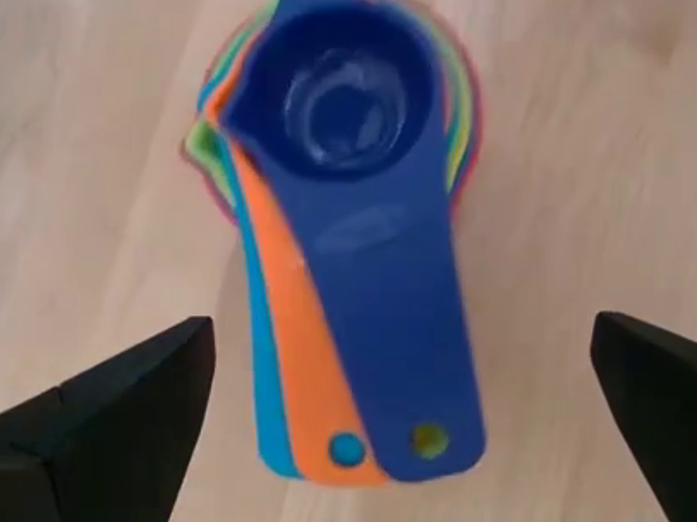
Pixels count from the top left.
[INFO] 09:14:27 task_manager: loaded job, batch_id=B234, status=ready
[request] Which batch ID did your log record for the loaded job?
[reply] The log recorded batch ID B234.
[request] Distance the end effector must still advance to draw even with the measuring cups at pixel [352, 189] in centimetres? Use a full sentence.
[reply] Looking down the gripper's axis, the fingertips are behind the measuring cups at pixel [352, 189] by 3.9 cm.
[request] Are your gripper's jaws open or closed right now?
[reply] My jaws are open, with a wide gap between them.
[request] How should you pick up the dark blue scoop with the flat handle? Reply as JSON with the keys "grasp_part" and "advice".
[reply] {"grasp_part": "handle", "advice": "Close your jaws gently across the sides of the flat handle and lift straight up, so the pieces underneath are not knocked aside."}
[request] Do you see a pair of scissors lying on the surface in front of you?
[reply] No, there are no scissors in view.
